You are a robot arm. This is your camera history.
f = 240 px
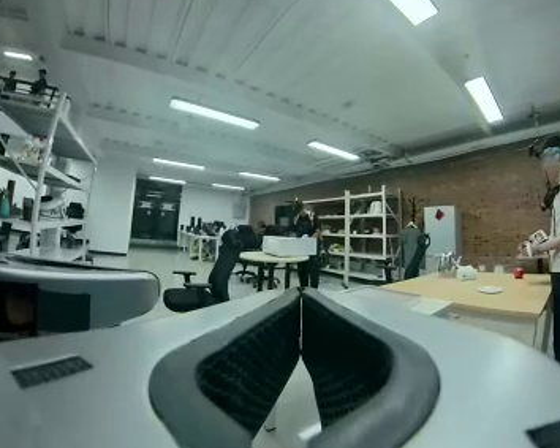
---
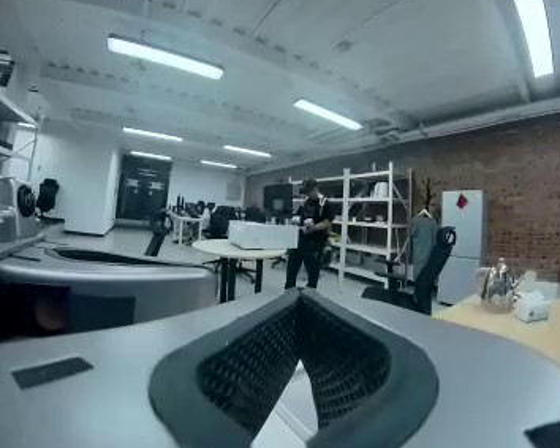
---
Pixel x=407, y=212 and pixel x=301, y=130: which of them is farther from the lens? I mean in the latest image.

Pixel x=301, y=130

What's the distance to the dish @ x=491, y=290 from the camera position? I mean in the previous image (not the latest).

1.15 meters

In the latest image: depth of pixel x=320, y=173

5.62 meters

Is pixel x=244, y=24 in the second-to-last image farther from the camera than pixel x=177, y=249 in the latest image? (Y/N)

N

